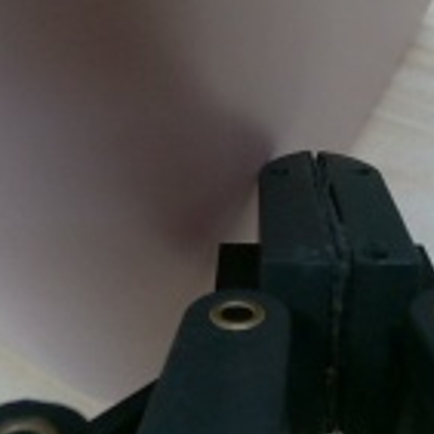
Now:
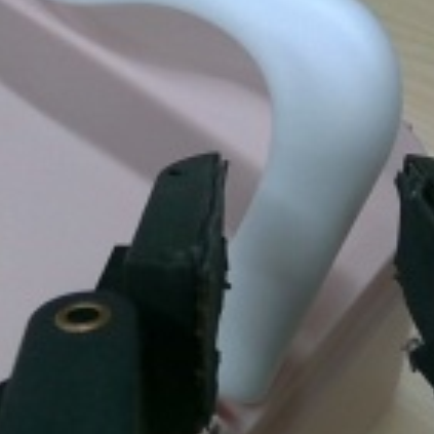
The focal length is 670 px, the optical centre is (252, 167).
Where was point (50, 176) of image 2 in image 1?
out of view
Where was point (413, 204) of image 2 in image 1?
on the gripper
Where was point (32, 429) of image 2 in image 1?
on the gripper
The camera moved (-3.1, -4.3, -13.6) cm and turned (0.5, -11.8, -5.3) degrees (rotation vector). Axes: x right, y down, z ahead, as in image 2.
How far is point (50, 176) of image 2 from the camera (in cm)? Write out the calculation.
Same point in image 1: out of view, so can't triangulate
Depth ~ 17.7 cm
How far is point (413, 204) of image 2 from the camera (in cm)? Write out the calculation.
Same point in image 1: it moves with the camera, so can't triangulate
Depth ~ 9.1 cm
